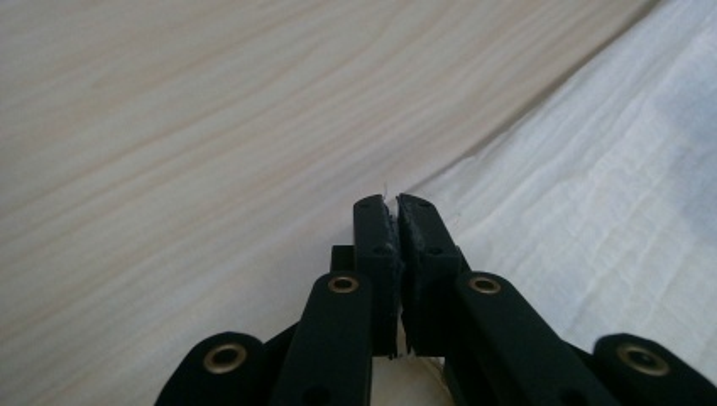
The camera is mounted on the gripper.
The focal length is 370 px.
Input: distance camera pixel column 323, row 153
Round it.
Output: 7 in
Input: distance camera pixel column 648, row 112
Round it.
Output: 7 in
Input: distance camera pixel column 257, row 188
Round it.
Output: 6 in
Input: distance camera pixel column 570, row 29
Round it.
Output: 8 in
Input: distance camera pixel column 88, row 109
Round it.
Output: 7 in
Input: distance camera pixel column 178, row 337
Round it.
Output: 5 in
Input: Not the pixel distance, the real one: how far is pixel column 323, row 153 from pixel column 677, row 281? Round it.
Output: 6 in
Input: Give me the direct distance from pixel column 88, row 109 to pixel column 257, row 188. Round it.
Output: 4 in
